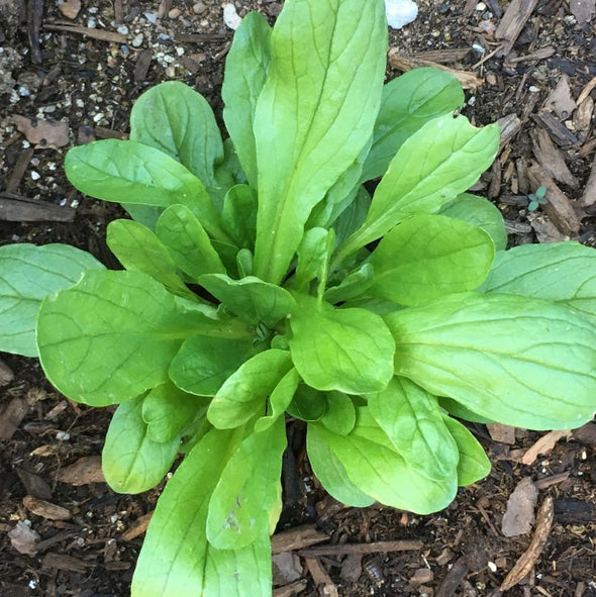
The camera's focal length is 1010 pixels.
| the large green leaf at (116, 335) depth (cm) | 35.1 |
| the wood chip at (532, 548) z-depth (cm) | 47.8 |
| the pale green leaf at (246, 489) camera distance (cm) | 37.3 |
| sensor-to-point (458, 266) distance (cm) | 36.8 |
